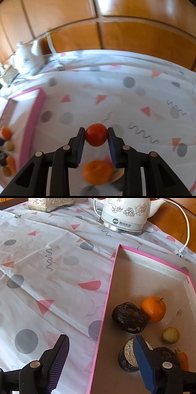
The tablecloth at (23, 278) sits 198 mm from the camera.
From the look of it, pixel (74, 313) is 182 mm from the camera.
Of the silver tissue box at (52, 198) and the carrot at (182, 360), the more distant from the viewpoint is the silver tissue box.
The small yellow-green fruit at (171, 335) lies at roughly 167 mm from the camera.
The z-distance from the camera to the white kettle at (124, 206) is 330 mm.
The photo places the shallow pink-rimmed box at (131, 281) at a depth of 247 mm.
The camera depth at pixel (35, 331) is 152 mm.
distance from the white kettle at (124, 206) to the carrot at (182, 360) is roughly 388 mm
